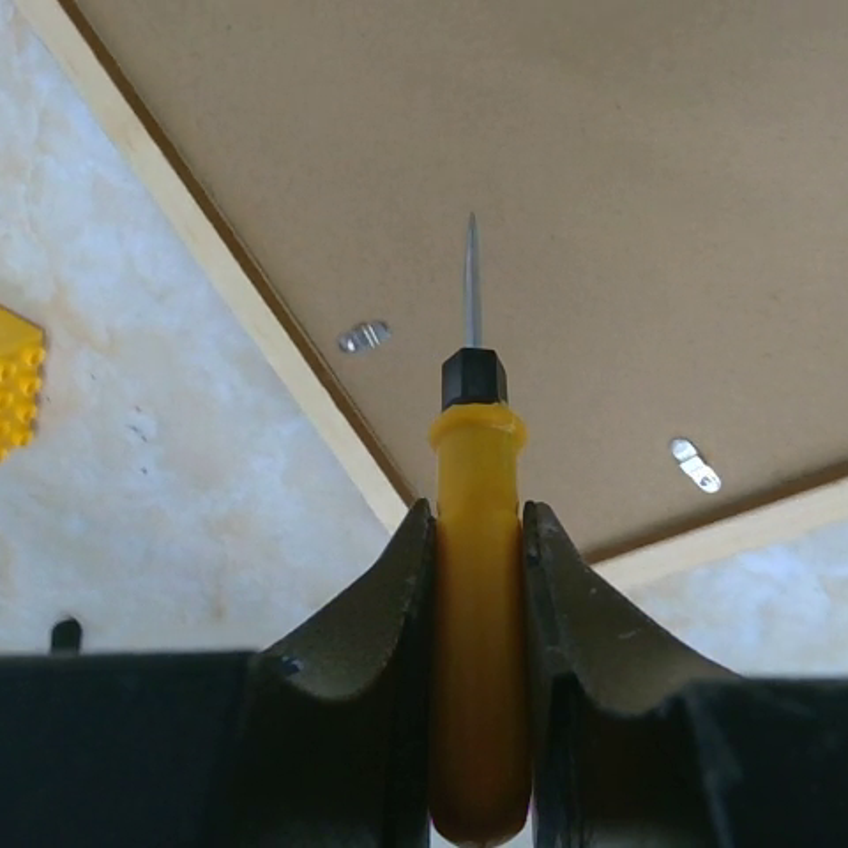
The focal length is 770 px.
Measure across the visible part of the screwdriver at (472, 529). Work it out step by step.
Actual span ≈ 1.4 cm
Opposite edges: (437, 529), (520, 529)
Span in pixels = 520 - 437 = 83 px
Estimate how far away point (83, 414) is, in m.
0.349
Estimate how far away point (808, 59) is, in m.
0.209
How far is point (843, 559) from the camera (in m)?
0.285
